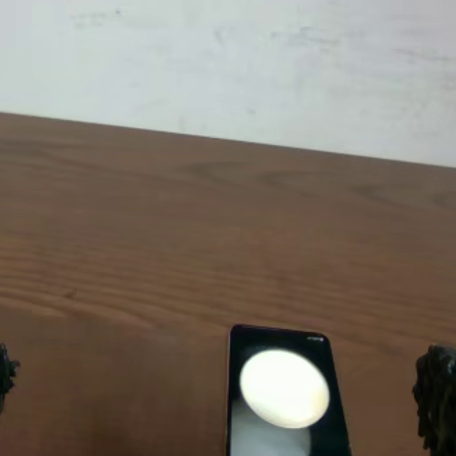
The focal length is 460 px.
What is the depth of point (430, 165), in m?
0.611
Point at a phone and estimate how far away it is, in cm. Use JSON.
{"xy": [286, 424], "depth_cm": 25.5}
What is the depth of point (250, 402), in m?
0.265
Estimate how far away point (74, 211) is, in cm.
42.8
